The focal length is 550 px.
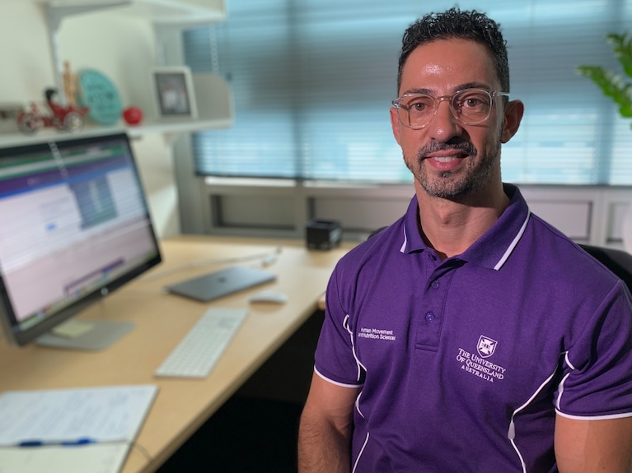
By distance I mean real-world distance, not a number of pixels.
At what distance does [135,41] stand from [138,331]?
1.37m

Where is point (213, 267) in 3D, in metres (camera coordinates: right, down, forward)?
(-0.39, 0.12, 2.07)

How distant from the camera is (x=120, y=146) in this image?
1.65m

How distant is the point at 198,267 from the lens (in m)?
2.08

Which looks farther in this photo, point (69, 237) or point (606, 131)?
point (606, 131)

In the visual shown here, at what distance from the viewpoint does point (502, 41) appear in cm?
86

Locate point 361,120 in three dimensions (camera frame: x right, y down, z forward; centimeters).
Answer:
(19, -49, 235)

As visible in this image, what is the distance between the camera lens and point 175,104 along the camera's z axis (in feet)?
7.46

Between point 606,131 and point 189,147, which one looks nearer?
point 606,131

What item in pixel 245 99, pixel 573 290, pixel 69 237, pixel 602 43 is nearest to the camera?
pixel 573 290

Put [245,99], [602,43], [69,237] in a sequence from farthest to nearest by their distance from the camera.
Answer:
[245,99]
[602,43]
[69,237]

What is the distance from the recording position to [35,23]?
1795 mm

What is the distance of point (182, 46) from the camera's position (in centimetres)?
253

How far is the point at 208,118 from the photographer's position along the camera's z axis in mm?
2418

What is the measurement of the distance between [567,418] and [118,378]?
921mm

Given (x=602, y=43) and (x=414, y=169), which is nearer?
(x=414, y=169)

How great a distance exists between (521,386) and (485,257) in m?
0.21

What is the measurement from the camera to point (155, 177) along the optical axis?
2510 millimetres

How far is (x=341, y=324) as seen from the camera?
1.07m

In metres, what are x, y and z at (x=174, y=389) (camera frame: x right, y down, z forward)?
(-0.31, 0.33, 1.19)

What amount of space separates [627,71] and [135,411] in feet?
5.70

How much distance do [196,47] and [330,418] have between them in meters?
1.96

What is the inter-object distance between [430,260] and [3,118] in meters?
1.34
